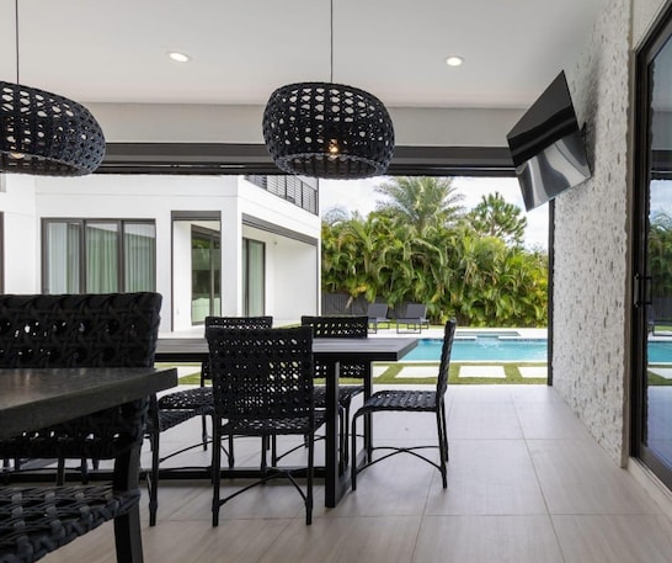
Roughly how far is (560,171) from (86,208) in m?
8.56

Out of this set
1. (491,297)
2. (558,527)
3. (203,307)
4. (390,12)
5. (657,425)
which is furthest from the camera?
(491,297)

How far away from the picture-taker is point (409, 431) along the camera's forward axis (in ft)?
12.2

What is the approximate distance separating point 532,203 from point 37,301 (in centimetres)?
422

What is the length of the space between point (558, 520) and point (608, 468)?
0.87m

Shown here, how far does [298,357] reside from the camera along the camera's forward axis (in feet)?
7.33

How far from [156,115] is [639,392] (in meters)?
5.07

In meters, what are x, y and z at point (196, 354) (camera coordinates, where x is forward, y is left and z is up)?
(2.48, 0.69, -0.36)

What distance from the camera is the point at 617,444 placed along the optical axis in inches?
114

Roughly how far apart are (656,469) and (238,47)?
4.08 m

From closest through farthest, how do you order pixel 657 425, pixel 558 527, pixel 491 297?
pixel 558 527
pixel 657 425
pixel 491 297

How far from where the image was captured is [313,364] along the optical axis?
2266 millimetres

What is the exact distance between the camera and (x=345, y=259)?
15.2 metres

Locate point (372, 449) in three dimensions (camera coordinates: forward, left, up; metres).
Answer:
(3.04, -0.22, -1.03)

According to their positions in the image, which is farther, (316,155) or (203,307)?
(203,307)

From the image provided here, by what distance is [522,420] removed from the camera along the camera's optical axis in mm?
3936

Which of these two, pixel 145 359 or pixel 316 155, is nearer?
pixel 145 359

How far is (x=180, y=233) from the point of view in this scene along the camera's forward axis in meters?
9.88

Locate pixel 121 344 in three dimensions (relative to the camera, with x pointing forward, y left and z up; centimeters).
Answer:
(135, 57, -17)

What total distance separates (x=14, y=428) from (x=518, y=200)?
63.7 ft

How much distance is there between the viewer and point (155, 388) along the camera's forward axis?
109 cm

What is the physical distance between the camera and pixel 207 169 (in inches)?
219
